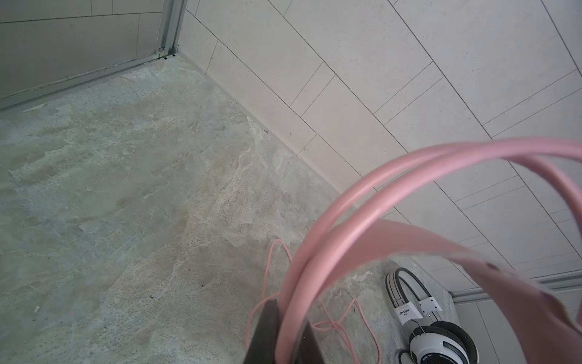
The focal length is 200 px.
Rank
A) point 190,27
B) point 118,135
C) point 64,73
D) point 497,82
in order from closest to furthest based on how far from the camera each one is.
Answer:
point 118,135 → point 64,73 → point 497,82 → point 190,27

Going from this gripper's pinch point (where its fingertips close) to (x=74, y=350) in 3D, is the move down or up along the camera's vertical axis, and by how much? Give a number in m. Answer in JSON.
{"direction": "down", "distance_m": 0.084}

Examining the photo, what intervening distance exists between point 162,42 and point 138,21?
2.87 inches

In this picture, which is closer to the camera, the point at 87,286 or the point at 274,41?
the point at 87,286

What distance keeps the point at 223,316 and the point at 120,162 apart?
9.67 inches

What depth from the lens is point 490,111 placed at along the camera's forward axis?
0.413 metres

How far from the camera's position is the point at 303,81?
0.473m

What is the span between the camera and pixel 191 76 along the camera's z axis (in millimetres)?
455

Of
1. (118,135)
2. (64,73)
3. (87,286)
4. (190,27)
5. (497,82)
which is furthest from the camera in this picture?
(190,27)

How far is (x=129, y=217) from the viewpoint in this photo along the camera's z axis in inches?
10.29

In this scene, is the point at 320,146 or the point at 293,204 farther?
the point at 320,146

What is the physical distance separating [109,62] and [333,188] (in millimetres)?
574

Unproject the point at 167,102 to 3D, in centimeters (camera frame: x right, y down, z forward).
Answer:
(-21.4, -16.1, 38.3)

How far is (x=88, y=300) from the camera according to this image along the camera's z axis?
0.677 ft

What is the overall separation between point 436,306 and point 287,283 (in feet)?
2.124

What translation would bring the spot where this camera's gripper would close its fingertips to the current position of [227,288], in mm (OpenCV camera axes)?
(-76, 75, 198)

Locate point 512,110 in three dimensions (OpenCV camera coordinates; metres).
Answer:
(0.457, -0.154, 0.401)

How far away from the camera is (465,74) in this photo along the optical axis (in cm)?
38.8

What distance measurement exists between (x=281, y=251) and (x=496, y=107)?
0.504 metres

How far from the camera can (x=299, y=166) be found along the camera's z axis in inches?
21.45

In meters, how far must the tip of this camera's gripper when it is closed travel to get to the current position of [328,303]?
0.339

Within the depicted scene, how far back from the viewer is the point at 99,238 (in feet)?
0.769

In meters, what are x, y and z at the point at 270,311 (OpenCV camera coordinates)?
(-0.004, 0.045, 0.083)

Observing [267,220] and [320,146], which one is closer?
[267,220]

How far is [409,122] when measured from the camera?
1.531ft

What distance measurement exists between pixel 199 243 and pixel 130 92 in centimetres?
27.1

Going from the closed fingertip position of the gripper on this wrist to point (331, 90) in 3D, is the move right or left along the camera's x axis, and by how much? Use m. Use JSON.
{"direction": "right", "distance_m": 0.118}
